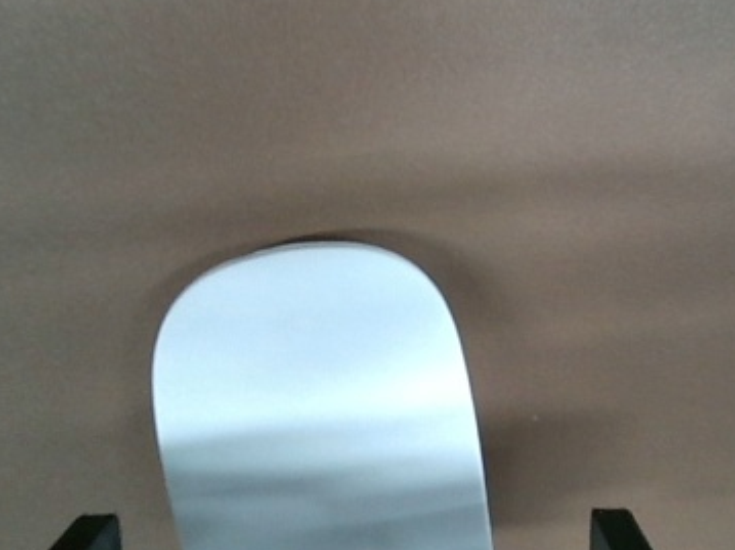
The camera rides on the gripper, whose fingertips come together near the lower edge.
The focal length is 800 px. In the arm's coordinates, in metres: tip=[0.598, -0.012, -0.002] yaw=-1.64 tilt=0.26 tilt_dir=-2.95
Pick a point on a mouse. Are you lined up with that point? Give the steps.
Mouse: at (326, 444)
Going straight down, the gripper lands at: (359, 527)
Offset right in the image ≈ -0.005 m
Offset up in the image ≈ 0.025 m
Image right, in the arm's axes = (cos(yaw), sin(yaw)) = (cos(-1.64), sin(-1.64)) = (-0.069, -0.998)
Image up, in the arm's axes = (-sin(yaw), cos(yaw)) = (0.998, -0.069)
Move = offset right * image right + offset up * image up = -0.005 * (-0.069, -0.998) + 0.025 * (0.998, -0.069) = (0.025, 0.003) m
New position = tip + move = (0.598, -0.012) + (0.025, 0.003) = (0.623, -0.009) m
Length of the move = sqrt(0.025^2 + 0.003^2) = 0.025 m
Lined up (within 0.02 m)? 0.025 >= 0.02, so no
